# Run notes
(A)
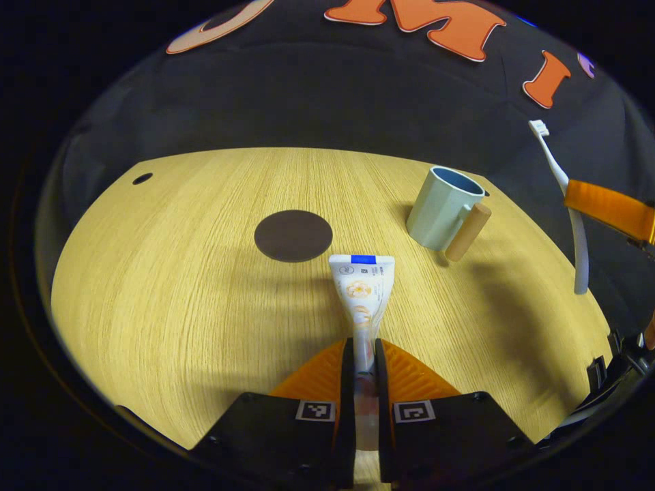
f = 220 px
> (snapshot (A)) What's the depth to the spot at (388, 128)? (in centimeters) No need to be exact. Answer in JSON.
{"value_cm": 49}
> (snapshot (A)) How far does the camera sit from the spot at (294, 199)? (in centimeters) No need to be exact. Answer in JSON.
{"value_cm": 38}
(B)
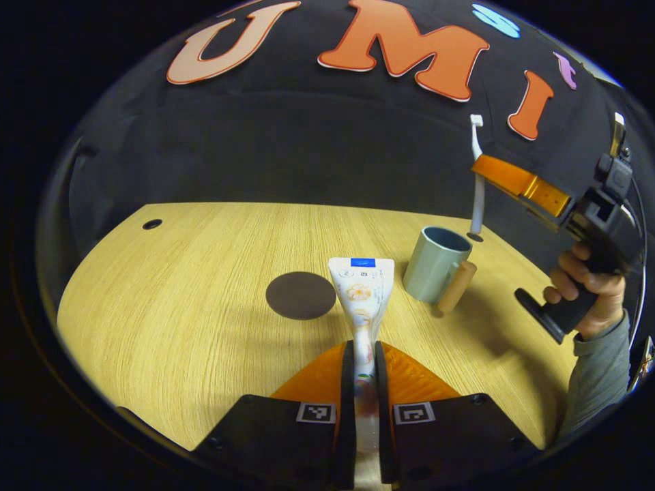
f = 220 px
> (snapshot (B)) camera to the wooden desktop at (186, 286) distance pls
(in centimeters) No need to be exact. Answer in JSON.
{"value_cm": 37}
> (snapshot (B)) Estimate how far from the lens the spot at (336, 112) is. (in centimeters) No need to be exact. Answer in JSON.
{"value_cm": 47}
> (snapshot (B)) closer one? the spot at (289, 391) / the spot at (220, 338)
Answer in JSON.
{"value": "spot at (289, 391)"}
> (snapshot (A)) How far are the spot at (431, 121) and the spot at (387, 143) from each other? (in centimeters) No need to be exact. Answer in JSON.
{"value_cm": 15}
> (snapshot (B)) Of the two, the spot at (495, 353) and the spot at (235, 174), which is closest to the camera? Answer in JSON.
{"value": "spot at (495, 353)"}
